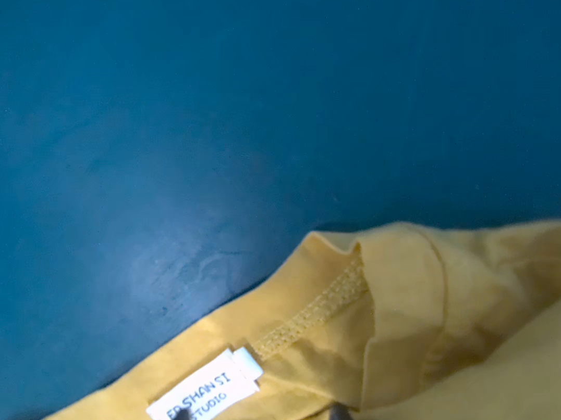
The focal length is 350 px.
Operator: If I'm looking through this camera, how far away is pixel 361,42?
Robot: Depth: 0.096 m.
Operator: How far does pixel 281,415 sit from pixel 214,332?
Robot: It's about 0.034 m.
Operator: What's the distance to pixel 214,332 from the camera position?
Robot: Pixel 214,332 sits about 0.119 m away.
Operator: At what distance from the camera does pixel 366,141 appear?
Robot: About 0.101 m from the camera.
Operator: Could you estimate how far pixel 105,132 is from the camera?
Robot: Pixel 105,132 sits about 0.113 m away.
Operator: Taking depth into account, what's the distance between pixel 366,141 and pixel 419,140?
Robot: Just about 0.014 m.
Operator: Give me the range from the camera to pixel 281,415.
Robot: About 0.118 m from the camera.
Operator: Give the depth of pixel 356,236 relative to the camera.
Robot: Maybe 0.101 m.
